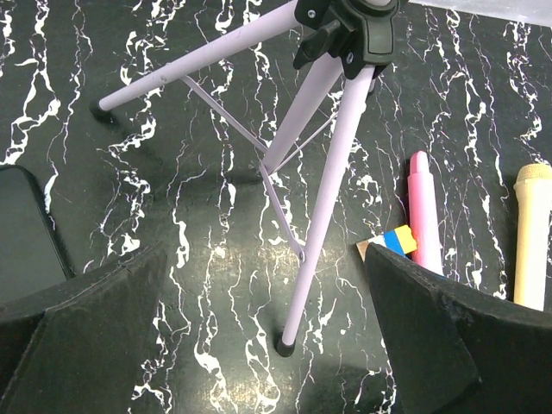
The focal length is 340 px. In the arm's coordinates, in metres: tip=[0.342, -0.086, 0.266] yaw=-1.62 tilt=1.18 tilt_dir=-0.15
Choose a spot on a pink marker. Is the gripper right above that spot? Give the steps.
Pink marker: at (424, 223)
Spot straight below the gripper: (215, 288)
Gap right in the image ~ 0.251 m
Gap up in the image ~ 0.079 m
Image right, in the arm's axes = (cos(yaw), sin(yaw)) = (cos(-1.62), sin(-1.62)) = (-0.049, -0.999)
Image up, in the arm's axes = (-sin(yaw), cos(yaw)) = (0.999, -0.049)
Move = gap right * image right + gap up * image up = 0.251 * (-0.049, -0.999) + 0.079 * (0.999, -0.049) = (0.067, -0.255) m
Goal = tip + move = (0.342, -0.086) + (0.067, -0.255) = (0.409, -0.341) m
Length of the move = sqrt(0.067**2 + (-0.255)**2) = 0.264 m
Lined up (within 0.02 m)? 0.264 >= 0.02, so no
